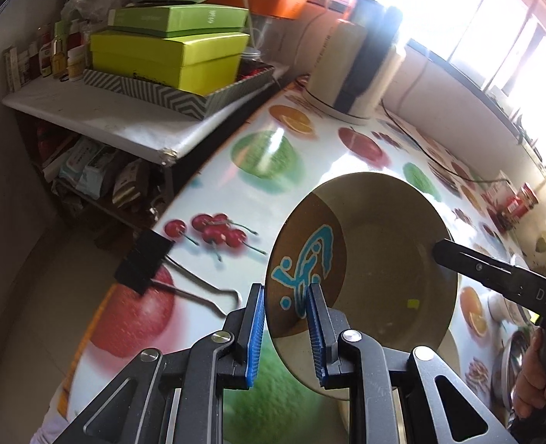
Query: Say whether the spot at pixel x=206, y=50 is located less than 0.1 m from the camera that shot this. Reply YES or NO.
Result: NO
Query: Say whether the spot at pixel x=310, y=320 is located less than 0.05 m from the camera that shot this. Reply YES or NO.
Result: NO
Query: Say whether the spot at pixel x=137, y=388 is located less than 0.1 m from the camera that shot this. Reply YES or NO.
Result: YES
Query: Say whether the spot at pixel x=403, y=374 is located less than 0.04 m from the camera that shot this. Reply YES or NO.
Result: NO
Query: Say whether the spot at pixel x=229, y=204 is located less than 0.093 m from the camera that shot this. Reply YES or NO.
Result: NO
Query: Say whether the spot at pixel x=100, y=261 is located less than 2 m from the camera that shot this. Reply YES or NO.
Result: YES
